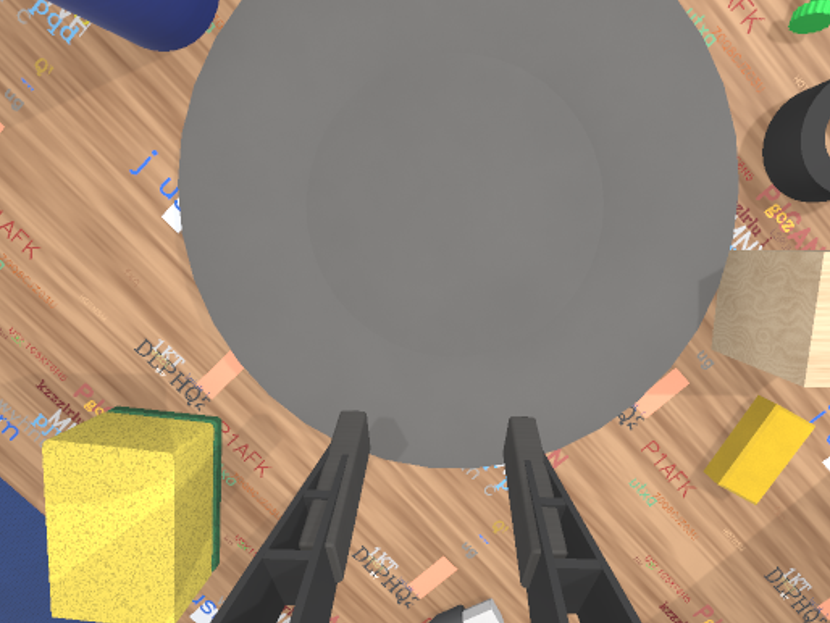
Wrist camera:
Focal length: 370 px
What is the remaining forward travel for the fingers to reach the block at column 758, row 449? 39 mm forward.
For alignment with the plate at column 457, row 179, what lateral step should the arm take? Looks like 7 mm to the right.
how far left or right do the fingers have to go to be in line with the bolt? For the bolt: 152 mm to the right.
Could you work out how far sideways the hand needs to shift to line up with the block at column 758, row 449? Should be 151 mm to the right.
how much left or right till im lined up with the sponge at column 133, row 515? Around 134 mm to the left.
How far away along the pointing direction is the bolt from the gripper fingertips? Around 118 mm forward.
